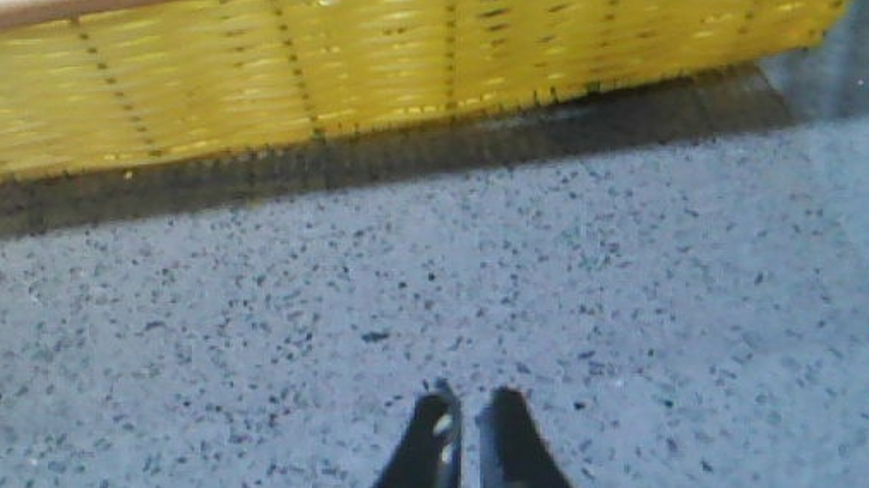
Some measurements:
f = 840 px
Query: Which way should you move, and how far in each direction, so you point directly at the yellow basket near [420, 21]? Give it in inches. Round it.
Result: 0 inches left, 2 inches up
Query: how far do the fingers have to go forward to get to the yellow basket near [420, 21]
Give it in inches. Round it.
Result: 5 inches
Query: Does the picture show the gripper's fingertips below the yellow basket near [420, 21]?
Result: yes
